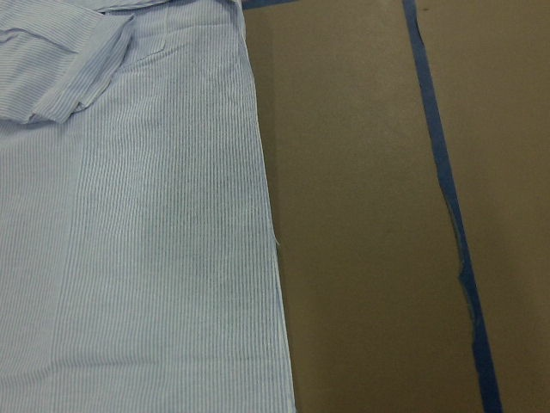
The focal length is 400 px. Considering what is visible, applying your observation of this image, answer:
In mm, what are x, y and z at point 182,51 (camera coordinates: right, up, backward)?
(-81, 133, -344)

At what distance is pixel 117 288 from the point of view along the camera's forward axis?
0.923ft

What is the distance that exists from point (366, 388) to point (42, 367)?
0.21m

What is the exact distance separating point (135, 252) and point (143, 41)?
0.19 m

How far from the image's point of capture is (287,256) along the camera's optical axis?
0.890 ft

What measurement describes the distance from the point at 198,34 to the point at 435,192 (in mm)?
238

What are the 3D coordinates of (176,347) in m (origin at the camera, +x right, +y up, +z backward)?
(-0.065, -0.093, -0.260)

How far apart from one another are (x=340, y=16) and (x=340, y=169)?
0.14m

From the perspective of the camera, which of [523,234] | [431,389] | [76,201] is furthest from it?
[76,201]

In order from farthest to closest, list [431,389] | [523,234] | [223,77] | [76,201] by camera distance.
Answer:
[223,77] → [76,201] → [523,234] → [431,389]

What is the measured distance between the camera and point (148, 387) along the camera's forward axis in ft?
0.83

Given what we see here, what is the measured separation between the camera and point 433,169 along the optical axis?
0.907ft

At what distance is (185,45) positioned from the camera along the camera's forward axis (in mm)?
346

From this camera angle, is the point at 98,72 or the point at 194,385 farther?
the point at 98,72

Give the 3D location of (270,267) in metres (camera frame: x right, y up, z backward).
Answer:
(-0.004, -0.042, -0.269)

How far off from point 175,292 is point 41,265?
0.356 feet

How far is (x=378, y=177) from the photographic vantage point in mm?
281

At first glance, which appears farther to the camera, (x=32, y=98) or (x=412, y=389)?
(x=32, y=98)

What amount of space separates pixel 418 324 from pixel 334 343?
5.2 centimetres

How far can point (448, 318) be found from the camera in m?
0.24

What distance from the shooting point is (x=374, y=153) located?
287 millimetres

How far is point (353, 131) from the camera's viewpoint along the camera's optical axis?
0.30 metres

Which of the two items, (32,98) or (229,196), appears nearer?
(229,196)
